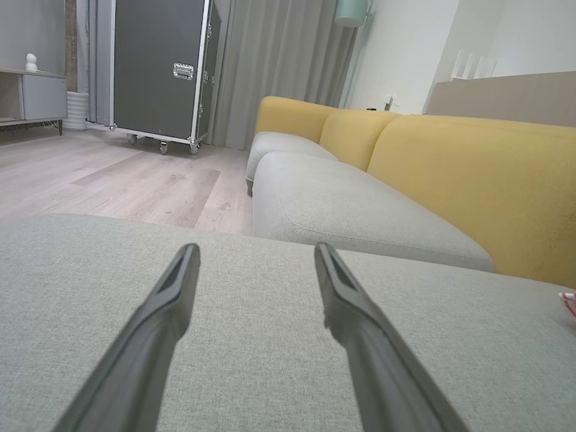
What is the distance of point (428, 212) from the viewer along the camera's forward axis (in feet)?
3.21

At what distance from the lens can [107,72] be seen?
313.5cm

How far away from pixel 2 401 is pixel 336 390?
0.721 ft

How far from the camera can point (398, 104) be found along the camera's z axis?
2207 millimetres

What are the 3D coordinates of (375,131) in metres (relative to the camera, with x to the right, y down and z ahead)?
(0.493, -0.480, 1.742)

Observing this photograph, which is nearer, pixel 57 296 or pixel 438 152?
pixel 57 296

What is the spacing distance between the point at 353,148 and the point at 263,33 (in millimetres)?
2201

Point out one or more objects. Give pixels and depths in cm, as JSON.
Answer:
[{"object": "dark wheeled case", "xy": [162, 66], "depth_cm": 226.8}]

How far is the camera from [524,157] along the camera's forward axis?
81.4cm

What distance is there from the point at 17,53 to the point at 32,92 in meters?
0.58

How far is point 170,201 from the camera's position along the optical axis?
59.38 inches

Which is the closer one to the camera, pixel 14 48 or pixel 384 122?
pixel 384 122

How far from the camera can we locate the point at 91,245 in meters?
0.33

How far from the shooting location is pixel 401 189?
52.80 inches

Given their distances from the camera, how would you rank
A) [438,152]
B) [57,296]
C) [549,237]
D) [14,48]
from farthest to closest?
[14,48] → [438,152] → [549,237] → [57,296]

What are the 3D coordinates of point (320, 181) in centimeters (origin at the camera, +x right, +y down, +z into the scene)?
(10.5, -11.5, 100.5)

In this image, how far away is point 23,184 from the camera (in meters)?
1.29

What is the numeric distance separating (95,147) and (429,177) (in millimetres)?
2371
